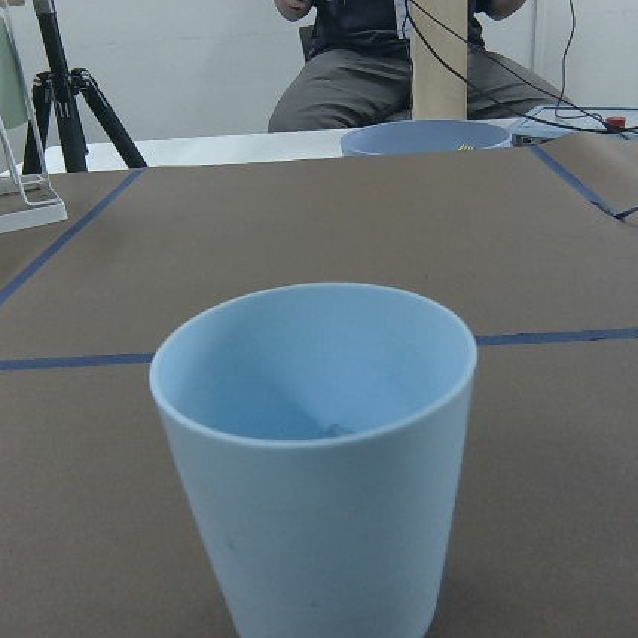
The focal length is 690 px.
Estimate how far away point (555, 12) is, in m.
2.430
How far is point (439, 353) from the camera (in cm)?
18.3
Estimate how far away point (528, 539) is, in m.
0.220
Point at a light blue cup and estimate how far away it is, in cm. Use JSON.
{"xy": [313, 400], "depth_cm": 20.3}
